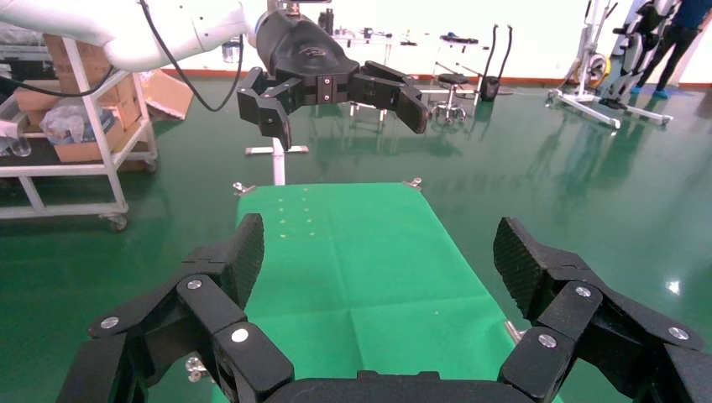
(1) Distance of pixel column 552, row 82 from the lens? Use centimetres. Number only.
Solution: 402.0
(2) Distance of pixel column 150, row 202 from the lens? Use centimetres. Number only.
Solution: 186.9
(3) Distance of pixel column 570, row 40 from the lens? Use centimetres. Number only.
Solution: 382.3
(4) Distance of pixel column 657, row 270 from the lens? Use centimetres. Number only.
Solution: 174.5
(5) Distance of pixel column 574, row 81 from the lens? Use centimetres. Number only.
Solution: 397.9
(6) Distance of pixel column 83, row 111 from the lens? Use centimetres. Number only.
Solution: 145.6
